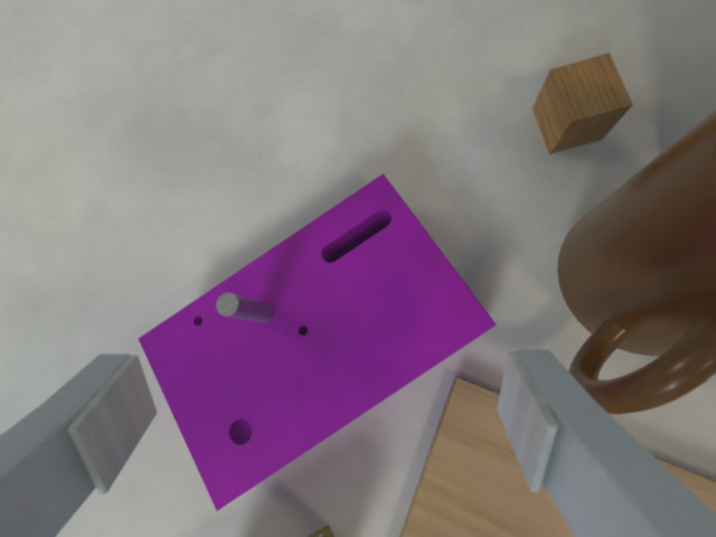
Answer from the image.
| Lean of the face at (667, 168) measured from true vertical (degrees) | 0 |
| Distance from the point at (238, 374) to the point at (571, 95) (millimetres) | 192 |
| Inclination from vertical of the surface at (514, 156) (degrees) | 90 |
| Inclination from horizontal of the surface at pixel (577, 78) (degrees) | 0 |
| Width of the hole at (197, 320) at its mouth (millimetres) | 4 |
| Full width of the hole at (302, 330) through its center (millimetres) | 4 |
